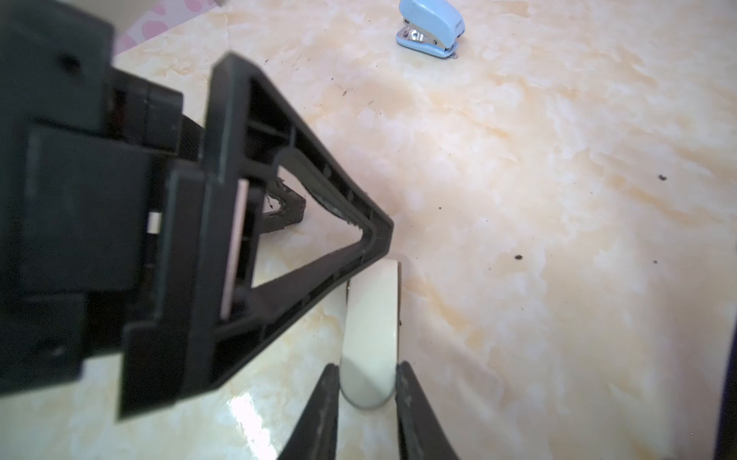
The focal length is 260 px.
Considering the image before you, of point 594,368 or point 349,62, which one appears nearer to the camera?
point 594,368

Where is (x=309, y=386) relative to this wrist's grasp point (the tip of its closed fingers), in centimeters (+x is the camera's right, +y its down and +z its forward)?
(-2.8, 2.4, 3.6)

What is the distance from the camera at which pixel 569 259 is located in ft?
0.49

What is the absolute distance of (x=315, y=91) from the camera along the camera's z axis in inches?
9.02

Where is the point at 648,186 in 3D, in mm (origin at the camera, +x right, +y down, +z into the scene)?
(182, -27, 166)

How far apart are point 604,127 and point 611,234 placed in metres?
0.09

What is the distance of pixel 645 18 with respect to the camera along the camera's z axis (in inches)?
9.51

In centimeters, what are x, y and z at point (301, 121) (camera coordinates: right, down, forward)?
(-1.6, -2.4, 6.2)

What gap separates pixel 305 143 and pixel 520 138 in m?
0.18

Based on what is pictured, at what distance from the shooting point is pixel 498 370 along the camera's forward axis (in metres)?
0.13

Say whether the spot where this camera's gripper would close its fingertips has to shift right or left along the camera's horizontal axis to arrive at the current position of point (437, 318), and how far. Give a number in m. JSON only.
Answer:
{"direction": "right", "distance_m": 0.039}

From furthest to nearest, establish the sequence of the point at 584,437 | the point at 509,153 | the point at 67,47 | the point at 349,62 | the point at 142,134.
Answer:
1. the point at 349,62
2. the point at 509,153
3. the point at 584,437
4. the point at 142,134
5. the point at 67,47

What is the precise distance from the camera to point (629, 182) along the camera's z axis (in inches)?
6.61

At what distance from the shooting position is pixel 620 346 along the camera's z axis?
0.421 ft

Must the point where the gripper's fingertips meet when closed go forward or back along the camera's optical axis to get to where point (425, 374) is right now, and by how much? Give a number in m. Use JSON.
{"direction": "forward", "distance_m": 0.035}

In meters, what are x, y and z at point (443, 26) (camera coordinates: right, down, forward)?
(0.064, -0.161, 0.216)

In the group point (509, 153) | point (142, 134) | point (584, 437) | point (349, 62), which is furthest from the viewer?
point (349, 62)

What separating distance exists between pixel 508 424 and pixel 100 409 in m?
0.20

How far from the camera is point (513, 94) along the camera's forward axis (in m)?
0.21

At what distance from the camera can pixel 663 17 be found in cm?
24.0

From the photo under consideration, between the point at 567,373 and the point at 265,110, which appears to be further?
the point at 567,373

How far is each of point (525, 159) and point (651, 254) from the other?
0.281ft

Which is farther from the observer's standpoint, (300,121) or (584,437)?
(584,437)

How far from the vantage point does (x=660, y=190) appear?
0.16 m

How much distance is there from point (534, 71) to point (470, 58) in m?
0.05

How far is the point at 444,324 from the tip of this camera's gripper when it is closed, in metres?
0.06

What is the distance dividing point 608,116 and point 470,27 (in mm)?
147
